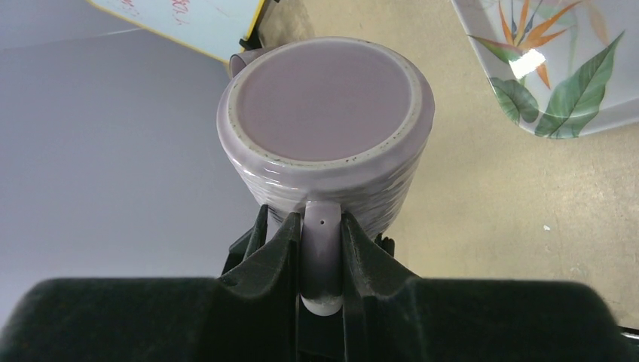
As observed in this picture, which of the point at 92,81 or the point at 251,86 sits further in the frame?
the point at 92,81

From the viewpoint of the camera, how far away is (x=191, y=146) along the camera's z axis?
2.496ft

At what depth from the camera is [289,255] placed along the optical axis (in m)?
0.097

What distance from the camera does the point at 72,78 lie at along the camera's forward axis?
68.9cm

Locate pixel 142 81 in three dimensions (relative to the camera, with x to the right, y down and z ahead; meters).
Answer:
(-0.419, -0.241, 0.744)

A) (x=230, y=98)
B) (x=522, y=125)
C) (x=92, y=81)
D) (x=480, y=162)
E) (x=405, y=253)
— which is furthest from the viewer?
(x=92, y=81)

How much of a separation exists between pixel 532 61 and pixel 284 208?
0.228m

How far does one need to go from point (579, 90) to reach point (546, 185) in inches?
3.32

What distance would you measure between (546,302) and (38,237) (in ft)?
2.705

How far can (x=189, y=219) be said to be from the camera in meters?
0.733

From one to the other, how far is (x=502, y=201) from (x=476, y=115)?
3.57 inches

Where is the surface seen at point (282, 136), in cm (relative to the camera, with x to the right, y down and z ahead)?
(-1.9, -2.2, 14.3)

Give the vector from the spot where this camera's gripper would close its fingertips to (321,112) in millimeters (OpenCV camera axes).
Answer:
(0, -49, 0)

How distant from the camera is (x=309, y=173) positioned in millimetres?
131

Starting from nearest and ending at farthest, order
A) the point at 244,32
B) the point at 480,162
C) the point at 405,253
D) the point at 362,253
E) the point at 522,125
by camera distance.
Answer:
1. the point at 362,253
2. the point at 522,125
3. the point at 480,162
4. the point at 405,253
5. the point at 244,32

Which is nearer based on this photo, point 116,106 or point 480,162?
point 480,162

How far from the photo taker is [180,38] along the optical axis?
24.25 inches

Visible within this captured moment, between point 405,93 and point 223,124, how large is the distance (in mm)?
85

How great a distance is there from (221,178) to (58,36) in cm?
44.2

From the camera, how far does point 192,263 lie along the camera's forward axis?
0.721 meters

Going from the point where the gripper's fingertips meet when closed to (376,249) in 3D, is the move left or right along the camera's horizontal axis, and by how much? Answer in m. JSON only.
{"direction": "right", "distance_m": 0.017}

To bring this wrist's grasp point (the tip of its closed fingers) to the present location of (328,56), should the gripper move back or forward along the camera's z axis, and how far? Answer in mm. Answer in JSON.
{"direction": "forward", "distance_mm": 20}

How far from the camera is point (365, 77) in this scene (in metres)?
0.160

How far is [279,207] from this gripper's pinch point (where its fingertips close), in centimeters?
2.0

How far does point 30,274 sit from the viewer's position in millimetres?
605

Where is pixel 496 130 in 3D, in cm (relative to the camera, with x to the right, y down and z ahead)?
(15.7, -5.1, 29.8)

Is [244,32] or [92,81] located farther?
[92,81]
